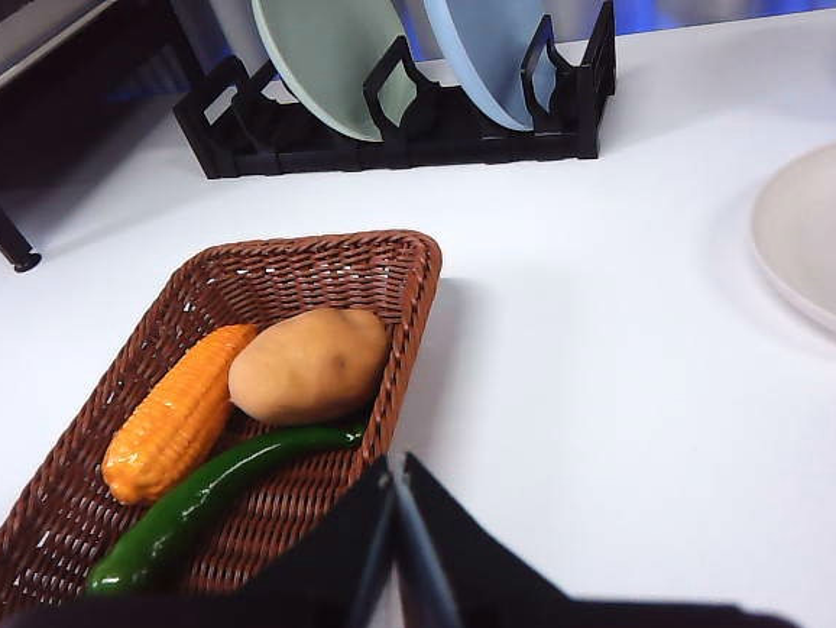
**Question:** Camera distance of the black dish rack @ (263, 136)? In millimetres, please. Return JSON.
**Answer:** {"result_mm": 671}

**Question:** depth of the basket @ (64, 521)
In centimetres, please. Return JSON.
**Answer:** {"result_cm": 35.5}

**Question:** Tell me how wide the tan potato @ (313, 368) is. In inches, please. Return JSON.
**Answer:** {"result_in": 3.3}

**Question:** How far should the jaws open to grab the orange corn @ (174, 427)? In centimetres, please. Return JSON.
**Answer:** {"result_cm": 4.8}

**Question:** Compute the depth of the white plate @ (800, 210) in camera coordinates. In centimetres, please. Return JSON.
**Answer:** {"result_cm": 41.8}

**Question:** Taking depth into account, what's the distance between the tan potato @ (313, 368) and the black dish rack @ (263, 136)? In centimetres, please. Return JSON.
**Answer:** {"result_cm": 40.7}

